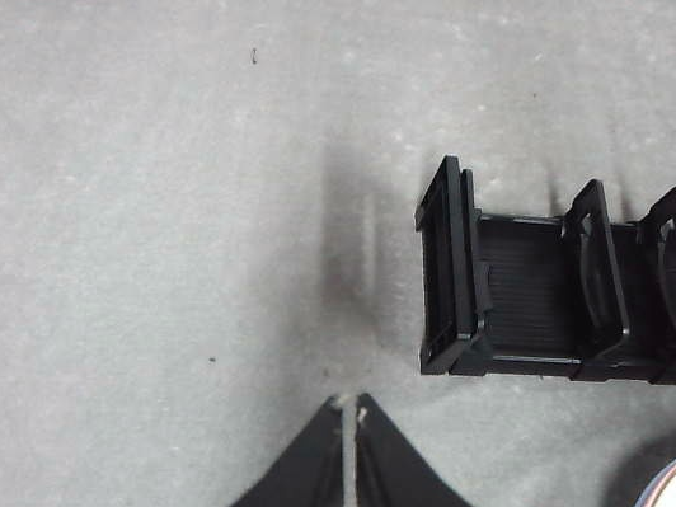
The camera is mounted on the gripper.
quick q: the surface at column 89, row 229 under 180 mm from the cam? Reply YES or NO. NO
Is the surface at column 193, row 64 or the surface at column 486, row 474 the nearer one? the surface at column 486, row 474
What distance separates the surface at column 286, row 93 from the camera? 467 mm
